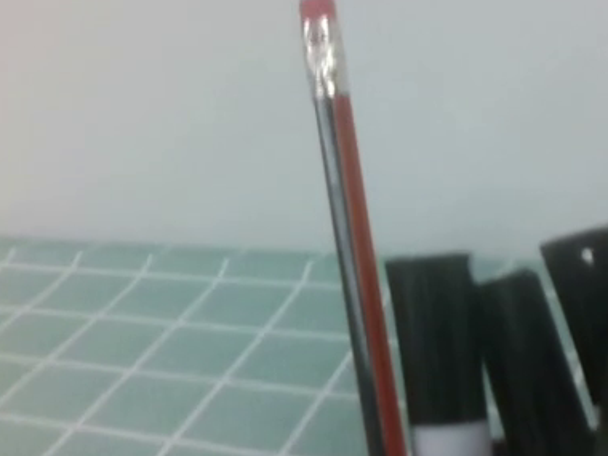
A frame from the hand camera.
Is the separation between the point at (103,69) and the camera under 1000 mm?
Yep.

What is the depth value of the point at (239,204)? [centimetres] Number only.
53.7

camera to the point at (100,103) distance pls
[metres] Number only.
0.541

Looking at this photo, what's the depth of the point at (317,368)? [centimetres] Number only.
42.0

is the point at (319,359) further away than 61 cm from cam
Nope.

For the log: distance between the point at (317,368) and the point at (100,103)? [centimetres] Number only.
21.4

